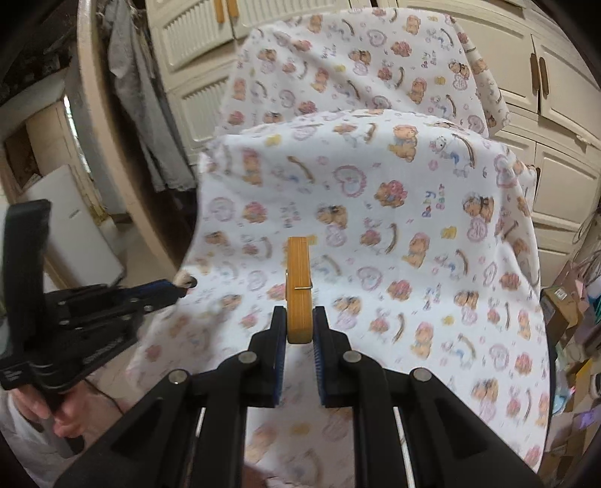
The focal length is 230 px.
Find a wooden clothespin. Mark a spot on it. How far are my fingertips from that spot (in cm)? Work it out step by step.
Where the fingertips would meet: pixel (300, 316), depth ≈ 12.9 cm
Wooden clothespin: pixel (299, 285), depth ≈ 12.6 cm
Forward = object depth - fingertip depth = 12.6 - 12.9 = -0.3 cm
Right of the fingertips ≈ -0.1 cm
Down from the fingertips ≈ -1.9 cm
Straight-line distance = sqrt(forward^2 + right^2 + down^2) = sqrt((-0.3)^2 + (-0.1)^2 + (-1.9)^2) = 1.9 cm
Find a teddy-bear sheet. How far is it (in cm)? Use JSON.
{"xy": [376, 232], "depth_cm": 24.7}
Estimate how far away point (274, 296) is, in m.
0.319
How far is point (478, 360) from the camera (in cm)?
18.2
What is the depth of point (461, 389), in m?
0.166
